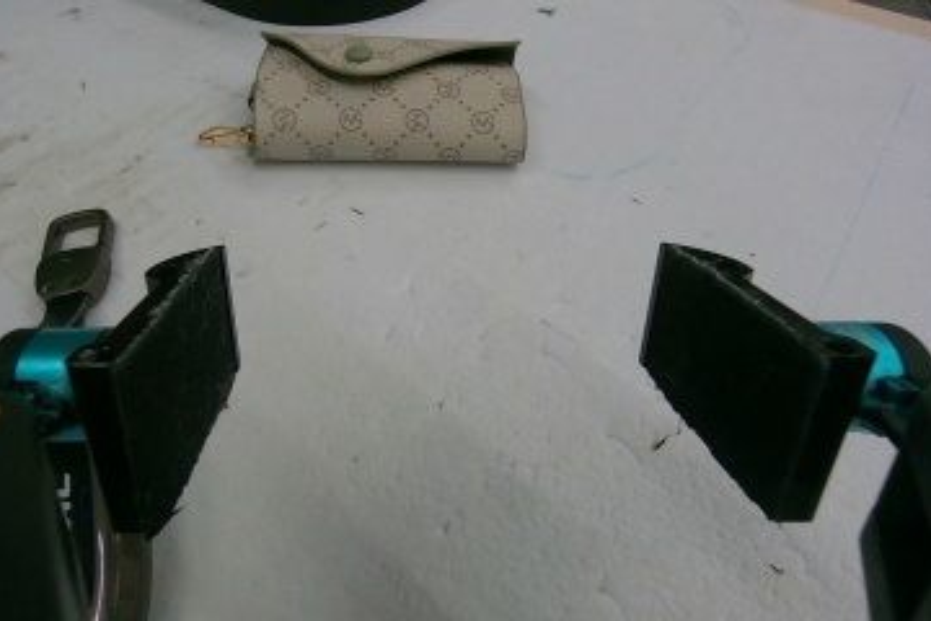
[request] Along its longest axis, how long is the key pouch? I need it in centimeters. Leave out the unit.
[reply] 10.2
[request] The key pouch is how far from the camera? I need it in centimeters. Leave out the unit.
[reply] 20.6
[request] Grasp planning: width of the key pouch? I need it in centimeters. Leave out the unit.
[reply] 5.1
